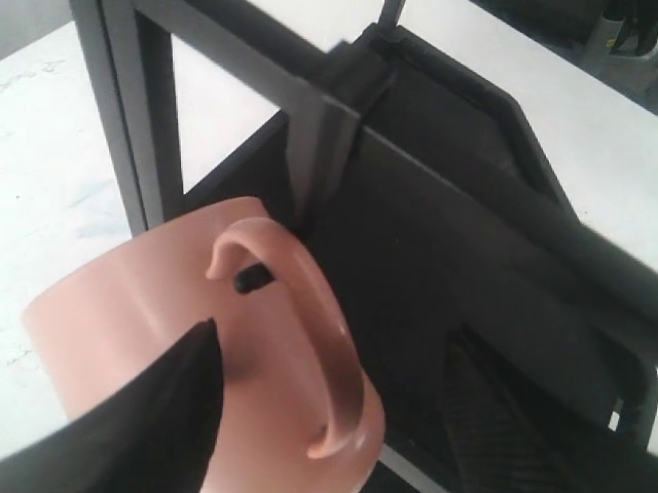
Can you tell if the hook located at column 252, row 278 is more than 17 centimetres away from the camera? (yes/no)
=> no
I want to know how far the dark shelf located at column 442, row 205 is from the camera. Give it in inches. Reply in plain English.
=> The dark shelf located at column 442, row 205 lies at roughly 3.7 inches from the camera.
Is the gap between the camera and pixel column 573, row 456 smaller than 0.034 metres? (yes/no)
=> no
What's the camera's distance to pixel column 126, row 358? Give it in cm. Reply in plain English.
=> In camera coordinates, pixel column 126, row 358 has a depth of 13.2 centimetres.
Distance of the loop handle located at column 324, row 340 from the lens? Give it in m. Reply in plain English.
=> The estimated depth of the loop handle located at column 324, row 340 from the camera is 0.113 metres.
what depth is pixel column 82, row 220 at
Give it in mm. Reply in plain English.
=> Pixel column 82, row 220 appears at a camera distance of 423 millimetres.
